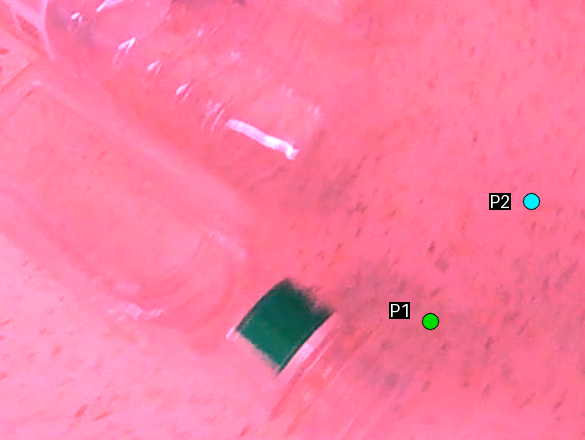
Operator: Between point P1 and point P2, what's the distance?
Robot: 5.9 cm
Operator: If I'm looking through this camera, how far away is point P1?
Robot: 24.5 cm
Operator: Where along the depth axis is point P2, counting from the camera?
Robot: 26.1 cm
